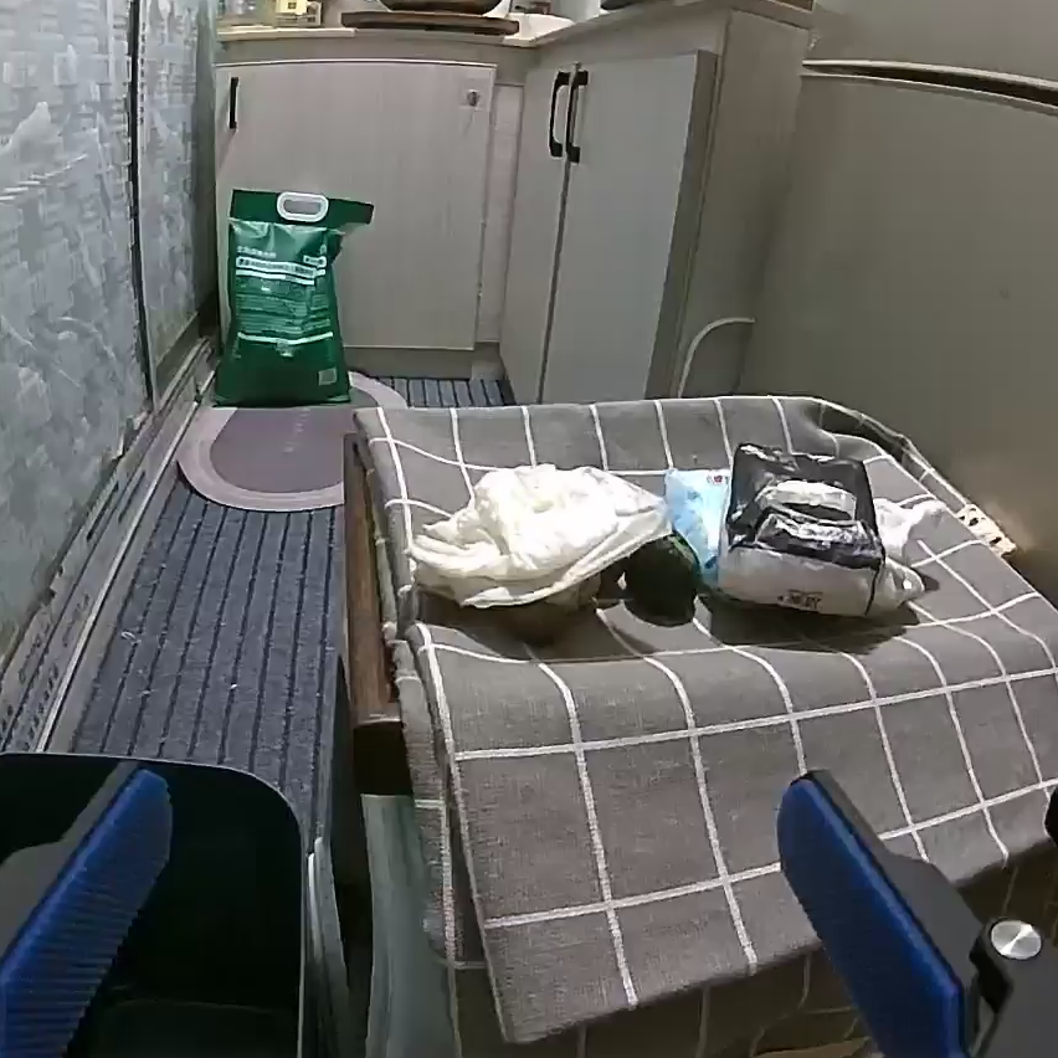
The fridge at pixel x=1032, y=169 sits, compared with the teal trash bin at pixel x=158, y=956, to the right in the photo.
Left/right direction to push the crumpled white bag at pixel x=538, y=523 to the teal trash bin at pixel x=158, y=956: left.
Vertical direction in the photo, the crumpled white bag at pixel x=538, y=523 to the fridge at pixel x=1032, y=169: up.
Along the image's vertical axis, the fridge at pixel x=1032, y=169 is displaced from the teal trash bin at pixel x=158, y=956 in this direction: up.
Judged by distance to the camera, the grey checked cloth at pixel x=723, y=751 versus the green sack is closer.
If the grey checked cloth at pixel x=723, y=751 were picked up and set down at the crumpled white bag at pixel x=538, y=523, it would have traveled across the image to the left.
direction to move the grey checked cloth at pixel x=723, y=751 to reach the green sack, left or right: left
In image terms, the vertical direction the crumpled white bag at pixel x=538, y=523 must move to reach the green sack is up.
